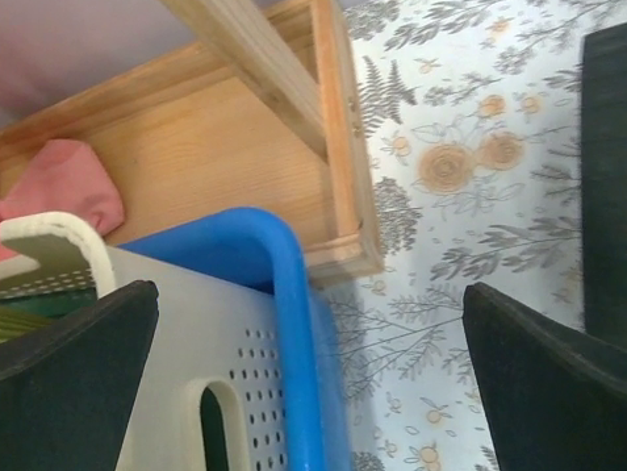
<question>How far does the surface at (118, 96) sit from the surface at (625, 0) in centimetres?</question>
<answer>44.5 centimeters</answer>
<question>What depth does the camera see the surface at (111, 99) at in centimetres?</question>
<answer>51.2 centimeters</answer>
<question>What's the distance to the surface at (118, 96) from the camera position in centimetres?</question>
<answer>50.8 centimeters</answer>
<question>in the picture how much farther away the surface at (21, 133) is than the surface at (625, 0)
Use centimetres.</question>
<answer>19.8 centimeters</answer>
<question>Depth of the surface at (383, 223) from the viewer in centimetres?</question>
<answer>39.1 centimeters</answer>
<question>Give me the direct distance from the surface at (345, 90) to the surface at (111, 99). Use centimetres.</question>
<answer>25.9 centimeters</answer>
